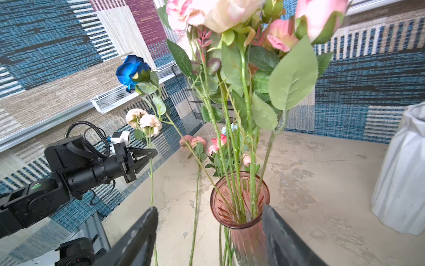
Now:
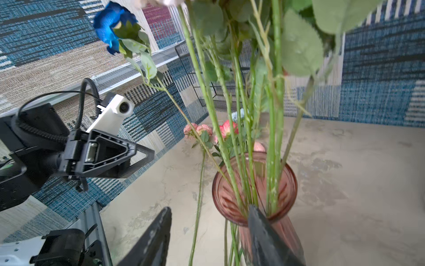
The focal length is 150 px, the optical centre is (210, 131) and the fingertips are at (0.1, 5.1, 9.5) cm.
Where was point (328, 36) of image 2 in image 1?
[279, 111]
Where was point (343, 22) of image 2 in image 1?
[286, 105]
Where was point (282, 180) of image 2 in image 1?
[261, 194]
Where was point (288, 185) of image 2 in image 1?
[264, 197]
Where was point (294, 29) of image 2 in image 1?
[259, 104]
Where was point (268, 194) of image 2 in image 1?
[251, 204]
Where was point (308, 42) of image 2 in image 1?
[268, 112]
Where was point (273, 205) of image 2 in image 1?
[253, 212]
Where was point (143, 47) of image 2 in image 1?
[154, 88]
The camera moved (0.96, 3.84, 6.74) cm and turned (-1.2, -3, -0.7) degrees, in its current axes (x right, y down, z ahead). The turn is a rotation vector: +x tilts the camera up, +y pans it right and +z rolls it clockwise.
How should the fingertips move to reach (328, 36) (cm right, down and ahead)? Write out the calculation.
Match in image 1: (279, 111)
Lens distortion: small
Without the rotation = (279, 111) rotated by (1.2, 3, 0.7) degrees = (289, 108)
Disparity in y = 108 - 36 = 72 px
Pixels from centre = 108 - 131 = -23 px
Depth = (focal length × move down - pixels from centre × move ahead) / disparity = (150 × 3.84 - (-23) × 6.74) / 72 = (576 - (-155.02)) / 72 = 731.02 / 72 = 10.2 cm
Right of the camera ≈ 8.1 cm
Down from the camera ≈ -6.1 cm
From the fingertips = (right, down, depth) - fingertips = (8.1, -6.1, 10.2) - (0.1, 5.1, 9.5) = (8.0, -11.2, 0.7) cm
Is that point where the fingertips would close? no
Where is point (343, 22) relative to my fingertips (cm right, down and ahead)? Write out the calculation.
Match in image 1: (286, 105)
Lens distortion: small
Without the rotation = (286, 105) rotated by (1.2, 3, 0.7) degrees = (297, 102)
Disparity in y = 102 - 22 = 80 px
Pixels from centre = 102 - 131 = -29 px
Depth = (focal length × move down - pixels from centre × move ahead) / disparity = (150 × 3.84 - (-29) × 6.74) / 80 = (576 - (-195.46)) / 80 = 771.46 / 80 = 9.6 cm
Right of the camera ≈ 8.6 cm
Down from the camera ≈ -6.6 cm
From the fingertips = (right, down, depth) - fingertips = (8.6, -6.6, 9.6) - (0.1, 5.1, 9.5) = (8.5, -11.7, 0.1) cm
Is that point where the fingertips would close? no
